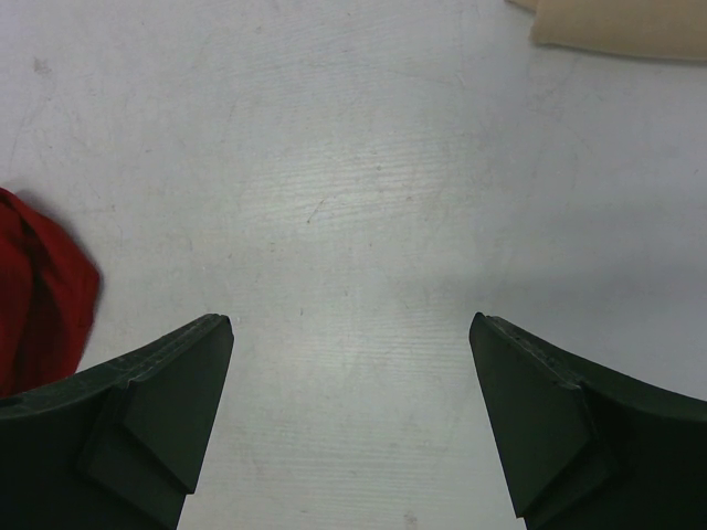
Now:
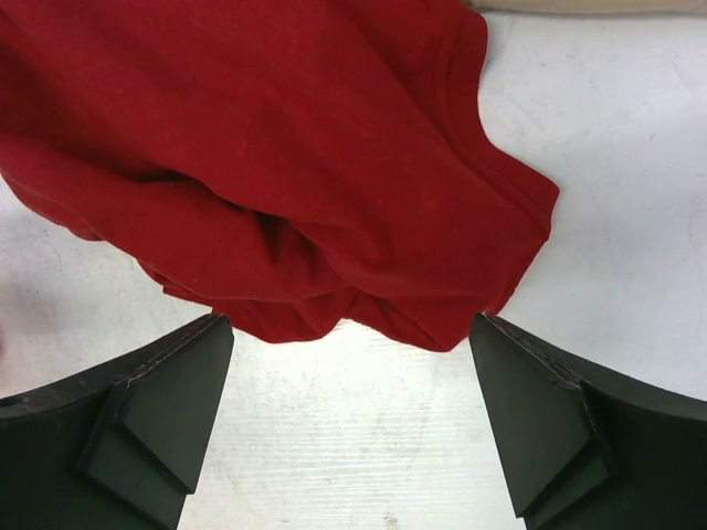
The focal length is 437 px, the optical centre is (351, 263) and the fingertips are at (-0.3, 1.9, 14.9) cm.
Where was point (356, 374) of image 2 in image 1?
[394, 370]
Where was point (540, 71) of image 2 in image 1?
[598, 104]
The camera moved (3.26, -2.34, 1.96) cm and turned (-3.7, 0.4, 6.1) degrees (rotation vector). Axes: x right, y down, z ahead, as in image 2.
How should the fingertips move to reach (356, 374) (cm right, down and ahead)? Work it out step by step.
Match in image 1: (394, 370)
Lens distortion: small
Without the rotation = (394, 370) rotated by (3.7, -0.4, -6.1) degrees = (400, 336)
Shift in x = 400 - 356 = 44 px
Pixels from centre = 400 - 351 = 49 px
Depth = (focal length * move right - pixels from centre * move ahead) / shift = (437 * 3.26 - 49 * 1.96) / 44 = (1424.62 - 96.04) / 44 = 1328.58 / 44 = 30.2 cm
Right of the camera = (x - centre x) * depth / focal length = (356 - 351) * 30.2 / 437 = 0.3 cm
Down from the camera = (y - centre y) * depth / focal length = (374 - 263) * 30.2 / 437 = 7.7 cm
From the fingertips = (right, down, depth) - fingertips = (0.3, 7.7, 30.2) - (-0.3, 1.9, 14.9) = (0.6, 5.8, 15.3) cm
Between the fingers? no
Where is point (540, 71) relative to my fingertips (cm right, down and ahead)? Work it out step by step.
Match in image 1: (598, 104)
Lens distortion: small
Without the rotation = (598, 104) rotated by (3.7, -0.4, -6.1) degrees = (581, 46)
Shift in x = 581 - 540 = 41 px
Pixels from centre = 581 - 351 = 230 px
Depth = (focal length * move right - pixels from centre * move ahead) / shift = (437 * 3.26 - 230 * 1.96) / 41 = (1424.62 - 450.8) / 41 = 973.82 / 41 = 23.8 cm
Right of the camera ≈ 10.5 cm
Down from the camera ≈ -10.6 cm
From the fingertips = (right, down, depth) - fingertips = (10.5, -10.6, 23.8) - (-0.3, 1.9, 14.9) = (10.8, -12.5, 8.9) cm
Between the fingers? no
